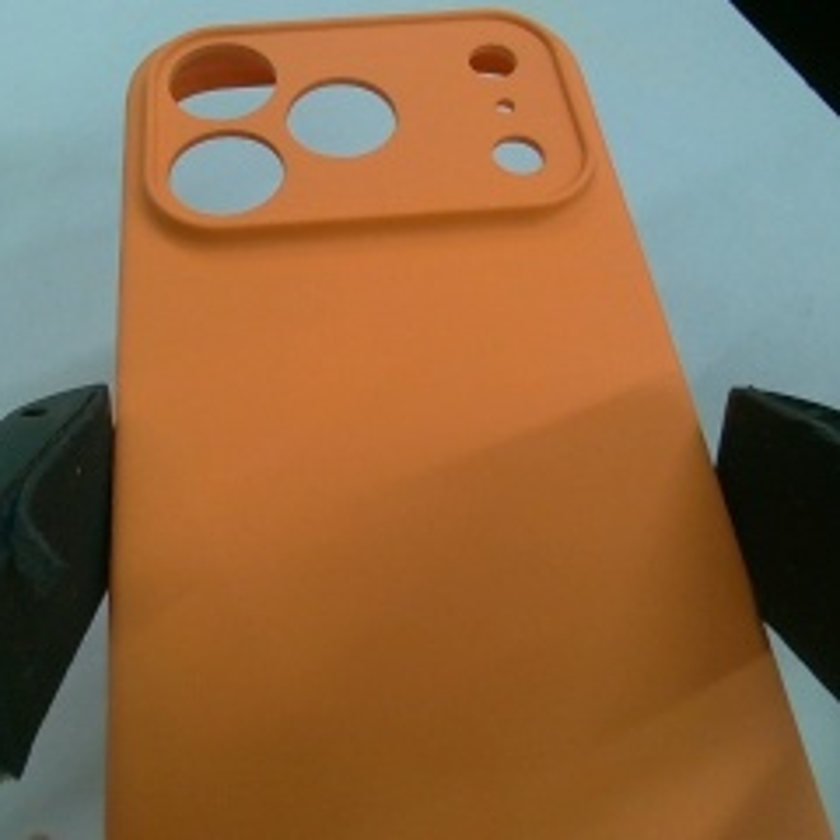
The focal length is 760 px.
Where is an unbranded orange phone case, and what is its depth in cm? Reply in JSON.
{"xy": [442, 652], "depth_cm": 7.6}
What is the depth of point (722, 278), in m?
0.275
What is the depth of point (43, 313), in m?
0.177
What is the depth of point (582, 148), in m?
0.101
